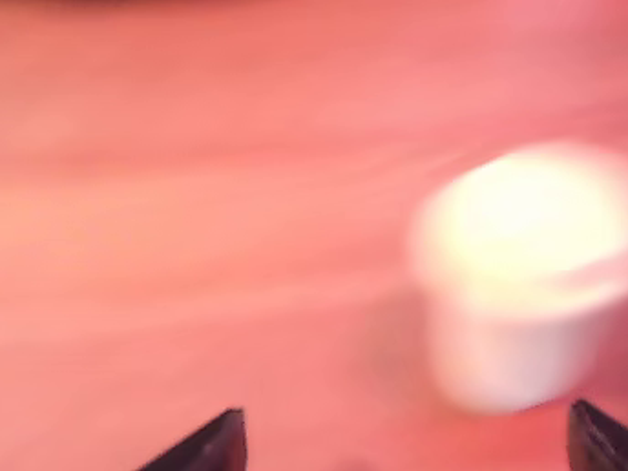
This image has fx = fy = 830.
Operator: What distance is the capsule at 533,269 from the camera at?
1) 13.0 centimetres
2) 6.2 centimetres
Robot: 1) 13.0 centimetres
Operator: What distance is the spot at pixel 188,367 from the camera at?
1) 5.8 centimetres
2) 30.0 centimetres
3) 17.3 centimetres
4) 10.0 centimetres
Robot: 3) 17.3 centimetres
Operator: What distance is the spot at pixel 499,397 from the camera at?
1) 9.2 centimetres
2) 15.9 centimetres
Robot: 2) 15.9 centimetres
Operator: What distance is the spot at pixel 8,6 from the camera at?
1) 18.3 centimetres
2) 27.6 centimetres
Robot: 2) 27.6 centimetres
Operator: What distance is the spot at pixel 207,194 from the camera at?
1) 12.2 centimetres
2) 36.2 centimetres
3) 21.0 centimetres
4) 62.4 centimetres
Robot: 3) 21.0 centimetres
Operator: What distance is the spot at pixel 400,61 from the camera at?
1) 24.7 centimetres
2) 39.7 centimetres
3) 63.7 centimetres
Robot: 1) 24.7 centimetres
